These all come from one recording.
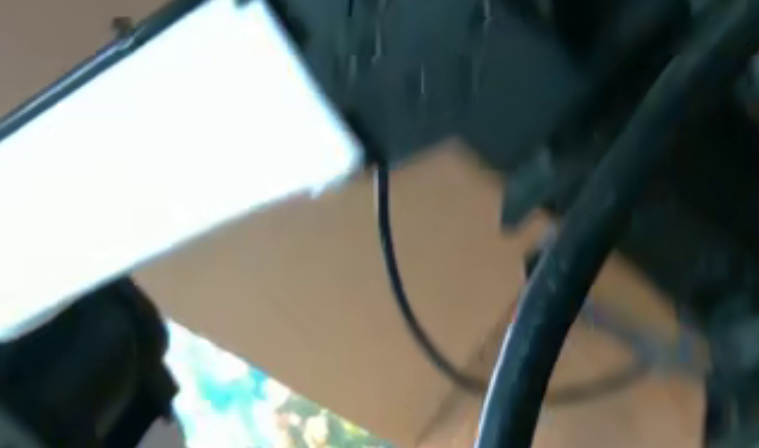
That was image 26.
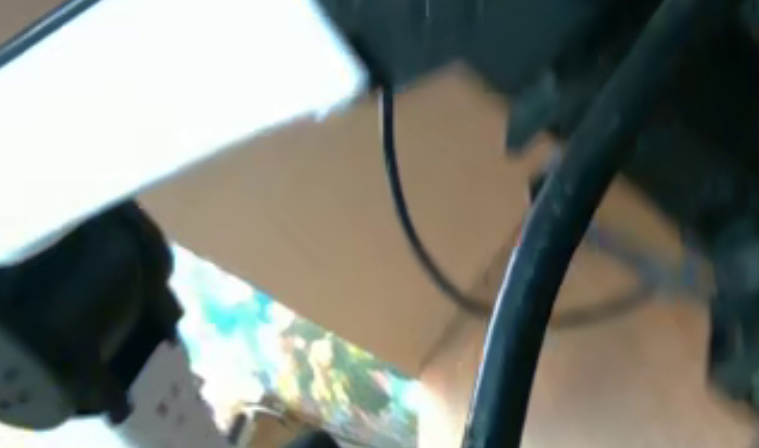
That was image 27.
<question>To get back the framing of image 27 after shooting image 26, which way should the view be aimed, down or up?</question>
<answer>Down.</answer>
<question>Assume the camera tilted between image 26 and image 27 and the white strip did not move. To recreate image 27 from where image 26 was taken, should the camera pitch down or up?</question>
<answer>Down.</answer>
